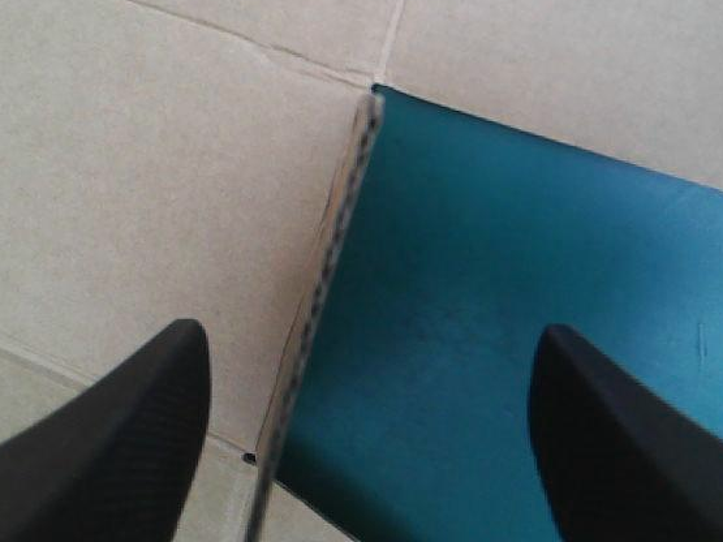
The estimated depth of the teal-green cover at (x=494, y=254) from the camera is 15.3 centimeters.
The side-to-side move that centers the gripper on the teal-green cover at (x=494, y=254) is 3.0 centimeters right.
